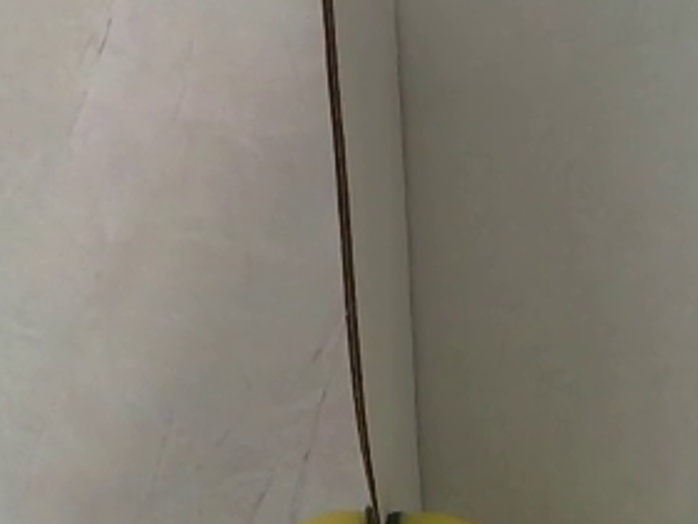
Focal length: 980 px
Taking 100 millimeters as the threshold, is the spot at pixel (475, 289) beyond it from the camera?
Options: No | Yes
Yes

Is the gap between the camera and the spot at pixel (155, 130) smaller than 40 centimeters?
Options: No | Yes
Yes

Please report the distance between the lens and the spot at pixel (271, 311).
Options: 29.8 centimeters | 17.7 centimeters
17.7 centimeters

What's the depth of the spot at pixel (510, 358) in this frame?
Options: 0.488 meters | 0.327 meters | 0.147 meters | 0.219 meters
0.147 meters

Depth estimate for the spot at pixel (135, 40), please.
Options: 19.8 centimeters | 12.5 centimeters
19.8 centimeters

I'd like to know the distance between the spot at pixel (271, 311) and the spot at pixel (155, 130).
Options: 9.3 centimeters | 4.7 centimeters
4.7 centimeters

